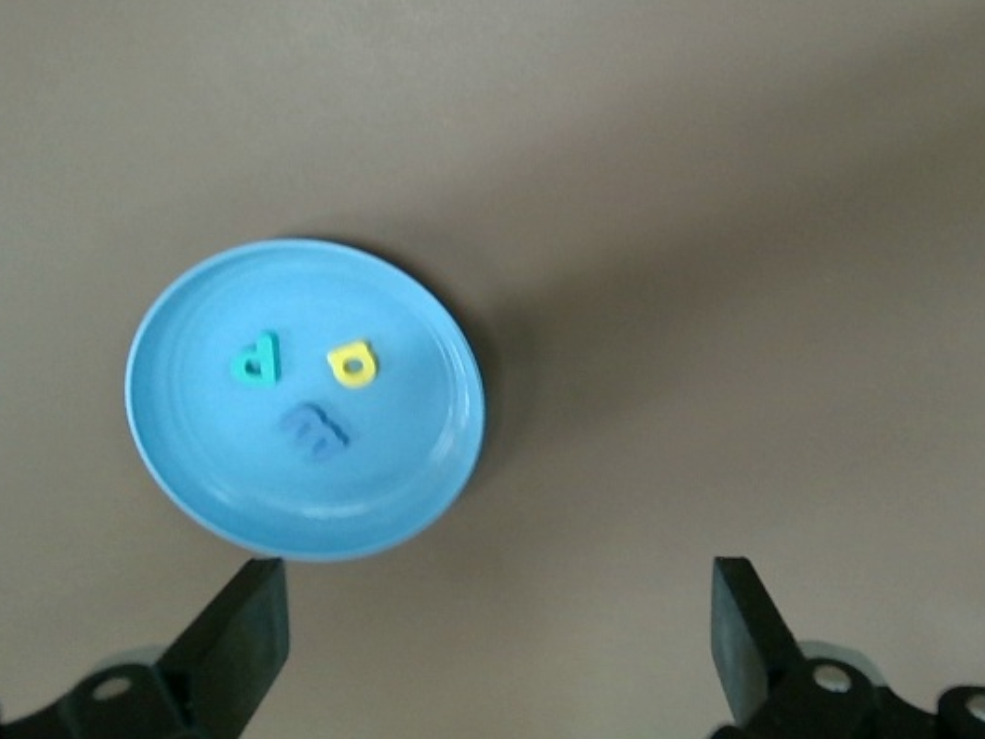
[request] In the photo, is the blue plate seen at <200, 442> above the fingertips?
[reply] yes
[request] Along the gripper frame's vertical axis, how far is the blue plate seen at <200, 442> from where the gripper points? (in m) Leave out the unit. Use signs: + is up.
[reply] -0.043
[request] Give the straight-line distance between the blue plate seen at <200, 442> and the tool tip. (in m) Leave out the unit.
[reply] 0.320
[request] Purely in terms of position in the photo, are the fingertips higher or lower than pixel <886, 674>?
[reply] higher
